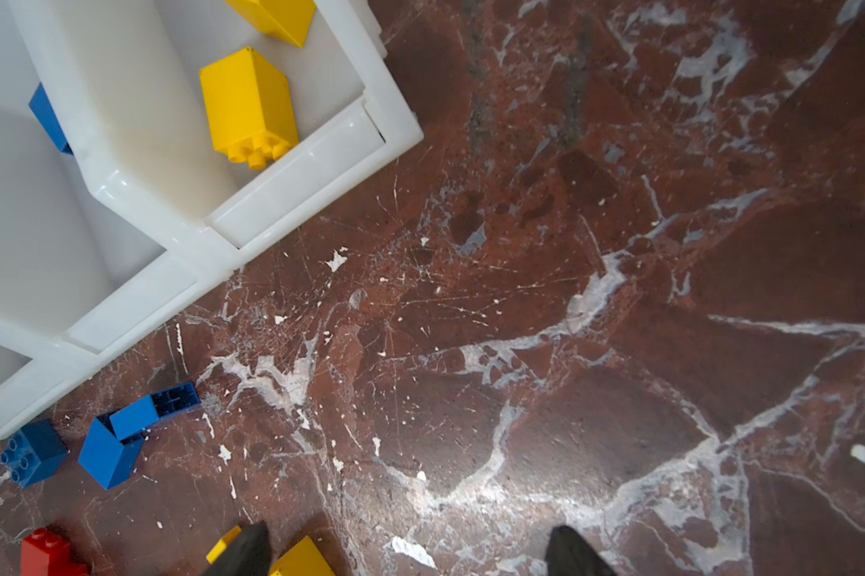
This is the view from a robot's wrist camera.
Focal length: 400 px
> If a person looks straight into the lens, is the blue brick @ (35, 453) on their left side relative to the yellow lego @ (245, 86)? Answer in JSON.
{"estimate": "no"}
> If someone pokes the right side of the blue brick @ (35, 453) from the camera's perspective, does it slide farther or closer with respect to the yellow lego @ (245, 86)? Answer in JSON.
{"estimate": "farther"}
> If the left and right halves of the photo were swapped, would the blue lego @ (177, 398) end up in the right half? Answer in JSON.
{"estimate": "yes"}
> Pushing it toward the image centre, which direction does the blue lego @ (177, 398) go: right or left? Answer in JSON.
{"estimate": "right"}
